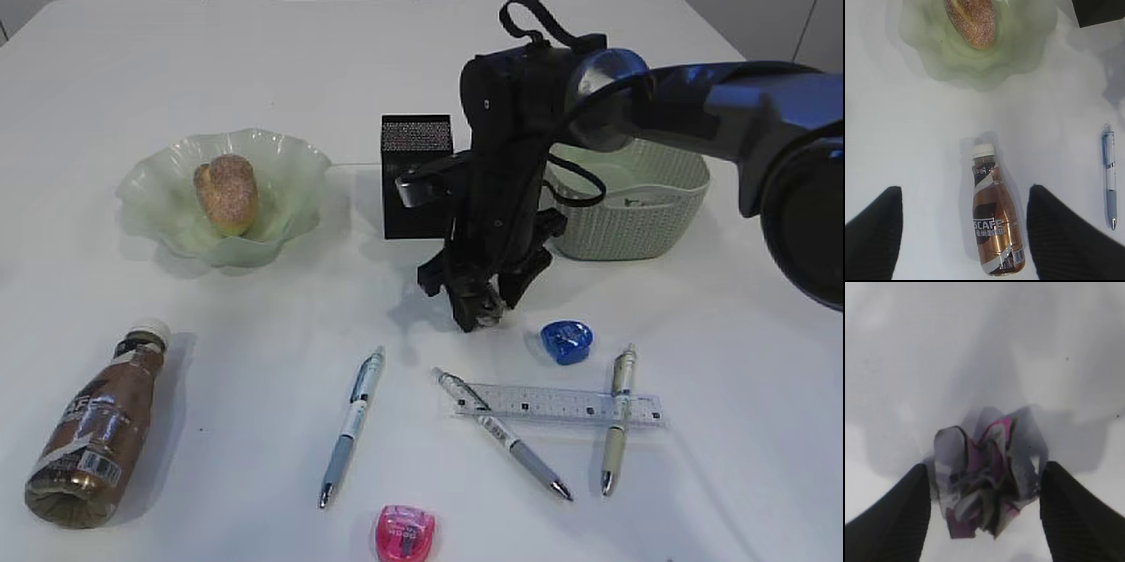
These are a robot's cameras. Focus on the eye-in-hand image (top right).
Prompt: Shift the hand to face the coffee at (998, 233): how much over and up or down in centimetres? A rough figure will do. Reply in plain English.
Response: 4 cm to the right and 17 cm down in the gripper's own frame.

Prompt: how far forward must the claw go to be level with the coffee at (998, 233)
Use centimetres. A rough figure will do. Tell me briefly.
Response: Something like 19 cm.

